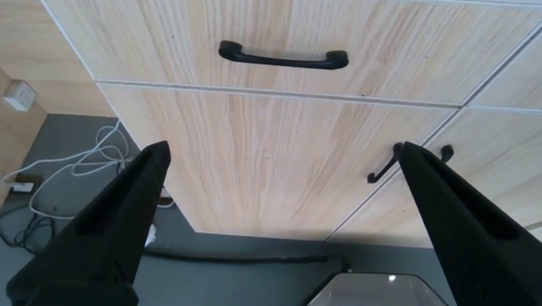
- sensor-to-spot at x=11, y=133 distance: 1017 millimetres
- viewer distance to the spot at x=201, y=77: 345 millimetres
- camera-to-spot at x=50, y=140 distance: 1109 millimetres
